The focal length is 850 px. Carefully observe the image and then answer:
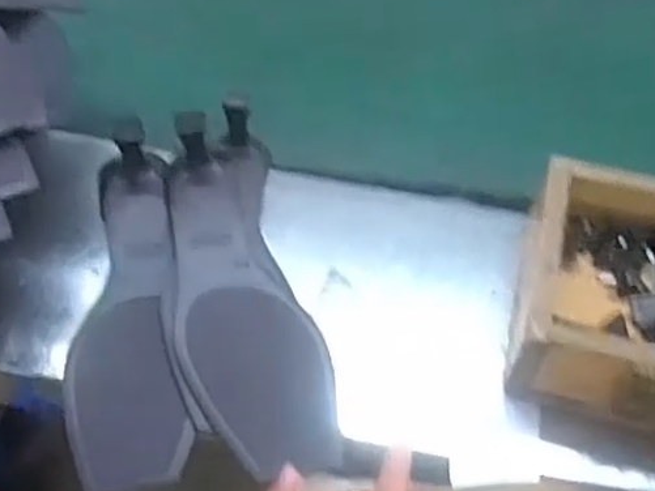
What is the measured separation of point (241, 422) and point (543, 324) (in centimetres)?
17.5

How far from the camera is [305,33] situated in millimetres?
831

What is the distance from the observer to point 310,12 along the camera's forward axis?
83.3cm

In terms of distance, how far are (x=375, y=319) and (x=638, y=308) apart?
16.1 cm

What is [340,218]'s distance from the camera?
1.915 ft

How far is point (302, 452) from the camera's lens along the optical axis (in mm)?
461

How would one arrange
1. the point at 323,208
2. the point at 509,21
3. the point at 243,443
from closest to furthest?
the point at 243,443
the point at 323,208
the point at 509,21

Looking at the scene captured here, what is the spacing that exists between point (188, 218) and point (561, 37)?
1.428 ft

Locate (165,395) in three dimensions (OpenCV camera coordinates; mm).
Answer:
(-92, 85, 479)

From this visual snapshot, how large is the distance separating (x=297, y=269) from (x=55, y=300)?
153mm

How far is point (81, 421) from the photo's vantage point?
0.466 metres

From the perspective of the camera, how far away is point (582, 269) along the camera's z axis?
1.802 feet

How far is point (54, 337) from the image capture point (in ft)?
1.664

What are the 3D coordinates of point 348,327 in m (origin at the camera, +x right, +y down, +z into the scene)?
(0.013, 0.051, 0.526)

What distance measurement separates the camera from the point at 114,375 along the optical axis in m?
0.482

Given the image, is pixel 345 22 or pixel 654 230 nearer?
pixel 654 230

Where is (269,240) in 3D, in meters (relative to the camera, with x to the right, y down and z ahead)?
(-0.038, -0.003, 0.562)

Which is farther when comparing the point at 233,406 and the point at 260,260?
the point at 260,260

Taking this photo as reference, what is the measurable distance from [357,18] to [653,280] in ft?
1.403

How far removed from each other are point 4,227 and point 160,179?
0.149m

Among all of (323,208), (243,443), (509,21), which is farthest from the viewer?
(509,21)

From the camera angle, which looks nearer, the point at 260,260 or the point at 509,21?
the point at 260,260

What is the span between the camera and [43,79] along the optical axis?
1.715 feet
